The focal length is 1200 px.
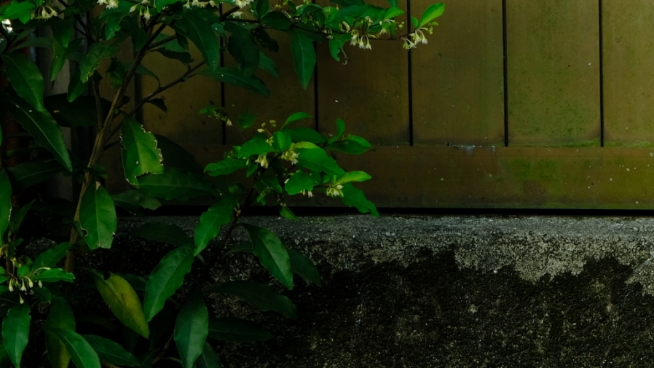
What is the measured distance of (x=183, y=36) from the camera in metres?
2.68

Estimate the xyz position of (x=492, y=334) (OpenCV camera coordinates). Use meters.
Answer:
(0.43, 0.39, 3.08)

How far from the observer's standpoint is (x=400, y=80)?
10.7 ft

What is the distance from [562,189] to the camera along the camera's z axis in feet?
10.4

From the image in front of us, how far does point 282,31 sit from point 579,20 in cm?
78

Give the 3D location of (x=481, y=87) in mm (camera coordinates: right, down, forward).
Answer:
(414, -261, 3220)

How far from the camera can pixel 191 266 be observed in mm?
3035

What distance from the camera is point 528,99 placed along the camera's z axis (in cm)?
320

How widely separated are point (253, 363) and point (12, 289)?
28.7 inches

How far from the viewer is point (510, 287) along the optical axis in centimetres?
305

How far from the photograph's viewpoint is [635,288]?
9.76 feet

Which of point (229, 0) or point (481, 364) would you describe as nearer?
point (229, 0)

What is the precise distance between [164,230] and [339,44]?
2.05 feet

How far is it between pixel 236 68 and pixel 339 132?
13.3 inches

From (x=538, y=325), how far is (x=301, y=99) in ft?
2.91

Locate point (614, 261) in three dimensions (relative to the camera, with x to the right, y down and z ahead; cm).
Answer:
(73, 19, 298)

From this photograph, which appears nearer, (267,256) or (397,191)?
(267,256)

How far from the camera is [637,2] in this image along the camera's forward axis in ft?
10.2

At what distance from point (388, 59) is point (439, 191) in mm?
381

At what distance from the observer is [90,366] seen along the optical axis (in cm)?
266

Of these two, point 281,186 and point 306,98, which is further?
point 306,98
